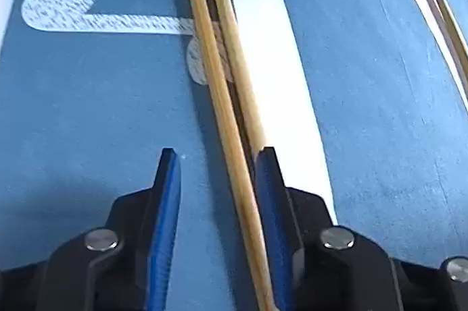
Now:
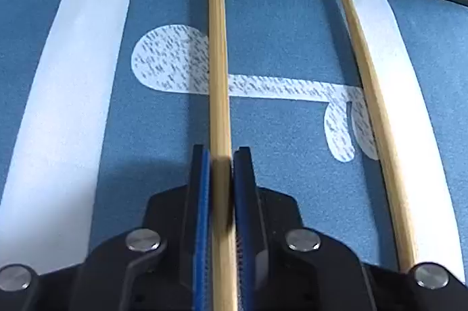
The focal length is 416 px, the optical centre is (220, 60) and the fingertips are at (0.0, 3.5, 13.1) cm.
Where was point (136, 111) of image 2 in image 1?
[23, 47]
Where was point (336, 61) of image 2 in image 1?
[204, 0]
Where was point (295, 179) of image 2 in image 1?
[154, 97]
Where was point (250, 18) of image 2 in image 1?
out of view
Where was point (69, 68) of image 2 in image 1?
out of view
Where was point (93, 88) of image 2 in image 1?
out of view
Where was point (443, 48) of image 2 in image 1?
out of view
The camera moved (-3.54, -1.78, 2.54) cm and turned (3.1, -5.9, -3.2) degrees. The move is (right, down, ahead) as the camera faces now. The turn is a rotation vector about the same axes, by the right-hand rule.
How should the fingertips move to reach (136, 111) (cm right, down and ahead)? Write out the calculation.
In image 1: (23, 47)
Lens distortion: too large to triangulate
Depth by eye: about 13.9 cm
Right of the camera = (x - centre x) * depth / focal length = (136 - 220) * 13.9 / 416 = -2.8 cm
Down from the camera = (y - centre y) * depth / focal length = (111 - 60) * 13.9 / 416 = 1.7 cm
Offset = (right, down, depth) - fingertips = (-2.8, 1.7, 13.9) - (0.0, 3.5, 13.1) = (-2.8, -1.8, 0.8) cm
Would the fingertips close on that exact spot? maybe
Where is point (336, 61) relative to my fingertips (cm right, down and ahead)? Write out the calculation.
In image 1: (204, 0)
Lens distortion: small
Corrected for the turn = (204, 0) rotated by (-3.1, 5.9, 3.2) degrees = (250, 23)
Disparity in x = 250 - 336 = -86 px
Pixels from centre = 250 - 220 = 30 px
Depth = (focal length * move right - pixels from centre * move ahead) / disparity = (416 * (-3.54) - 30 * 2.54) / (-86) = (-1472.64 - 76.2) / (-86) = -1548.84 / (-86) = 18.0 cm
Right of the camera: about 5.2 cm
Down from the camera: about 0.0 cm
Offset = (right, down, depth) - fingertips = (5.2, 0.0, 18.0) - (0.0, 3.5, 13.1) = (5.2, -3.5, 4.9) cm
Would the fingertips close on that exact spot? no
